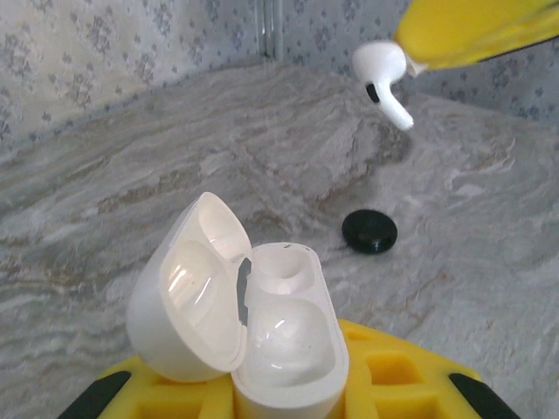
- Depth ordering question: the spot at (244, 352) in front of the spot at (405, 216) relative to the camera? Reply YES or NO.
- YES.
- Would you say the spot at (182, 109) or the spot at (203, 81) is farther from the camera?
- The spot at (203, 81).
- Is the spot at (501, 90) more in the foreground than the spot at (243, 240)? Reply YES or NO.
- NO.
- What distance is the spot at (272, 100) from the camera at?
- 548 mm.
